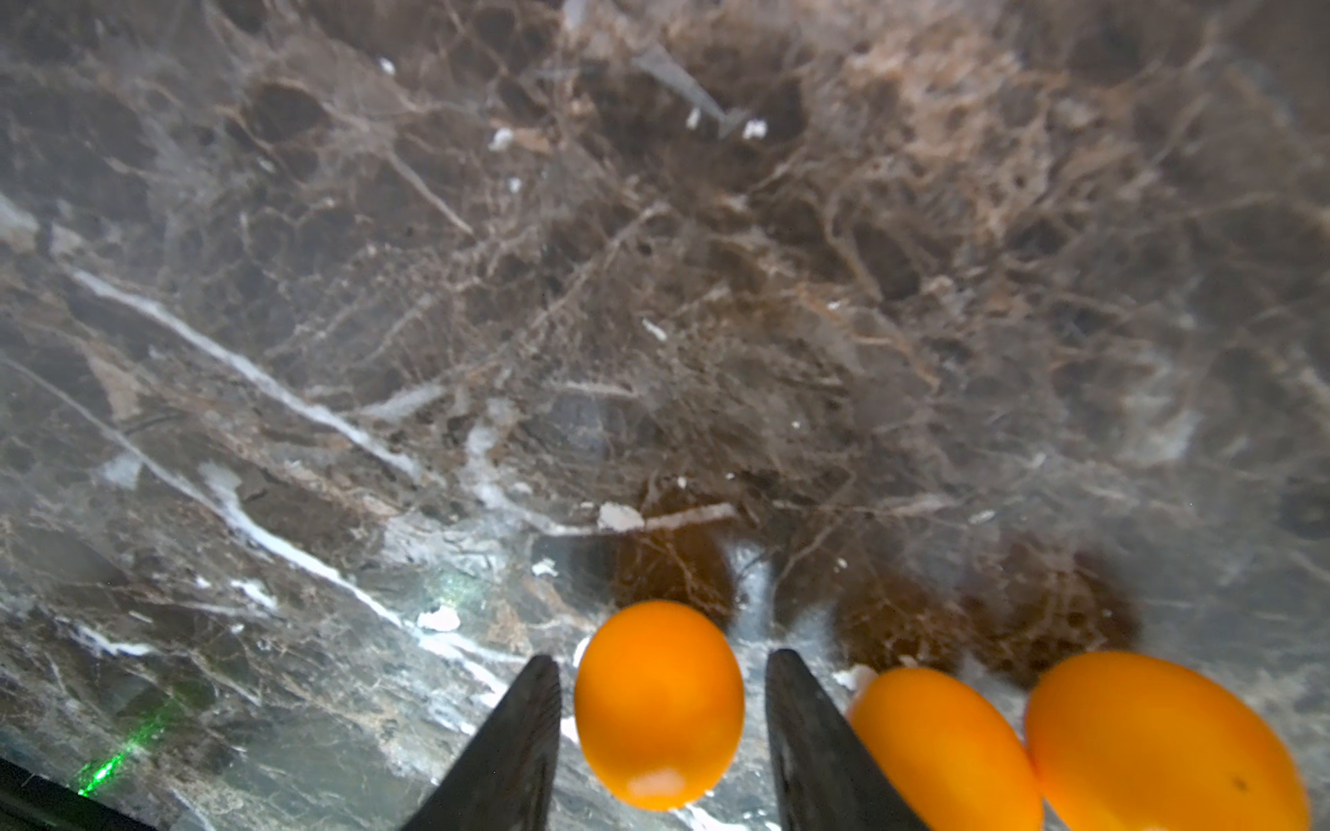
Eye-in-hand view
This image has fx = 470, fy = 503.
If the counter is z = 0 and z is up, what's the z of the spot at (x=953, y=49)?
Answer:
0 mm.
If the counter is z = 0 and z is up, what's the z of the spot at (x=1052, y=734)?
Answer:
16 mm.
